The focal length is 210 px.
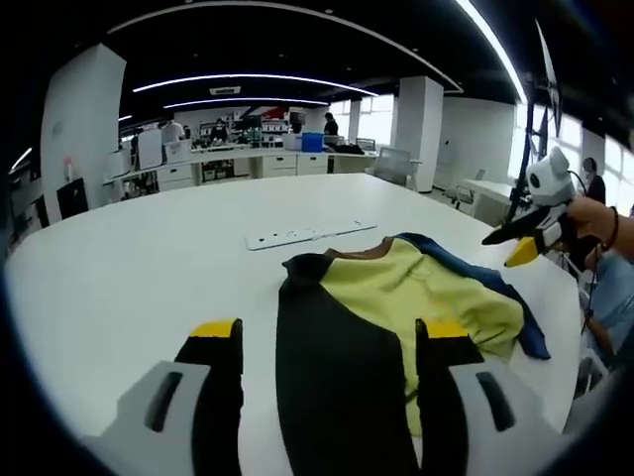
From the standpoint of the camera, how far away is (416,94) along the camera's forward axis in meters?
3.327

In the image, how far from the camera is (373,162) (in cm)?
285.3

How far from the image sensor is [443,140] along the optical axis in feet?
13.606

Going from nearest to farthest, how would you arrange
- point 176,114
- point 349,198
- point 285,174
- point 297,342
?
point 297,342, point 349,198, point 285,174, point 176,114

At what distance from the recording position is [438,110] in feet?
11.424

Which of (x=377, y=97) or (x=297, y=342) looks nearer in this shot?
(x=297, y=342)

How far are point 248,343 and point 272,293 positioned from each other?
0.087 metres

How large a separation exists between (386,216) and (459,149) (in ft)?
15.690

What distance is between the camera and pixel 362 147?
13.654 ft

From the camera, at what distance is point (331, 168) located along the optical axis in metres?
3.630

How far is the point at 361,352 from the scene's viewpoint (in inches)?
6.78

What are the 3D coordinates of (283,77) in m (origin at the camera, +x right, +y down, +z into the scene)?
(-0.988, -3.660, 3.851)

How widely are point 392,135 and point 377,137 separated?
58.9 centimetres

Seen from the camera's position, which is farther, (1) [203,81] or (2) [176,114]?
(2) [176,114]

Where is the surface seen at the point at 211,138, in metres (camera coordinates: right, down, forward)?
(-2.801, -2.341, 4.196)

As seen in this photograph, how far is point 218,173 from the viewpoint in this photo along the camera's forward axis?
12.718ft

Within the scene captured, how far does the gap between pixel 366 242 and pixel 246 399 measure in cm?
34.6

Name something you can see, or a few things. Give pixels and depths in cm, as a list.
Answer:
- black sleeve (326, 367): 16.1 cm
- garment (396, 288): 28.5 cm
- white power strip (309, 234): 42.8 cm
- white table (150, 258): 29.5 cm
- blue sleeve (475, 268): 31.6 cm
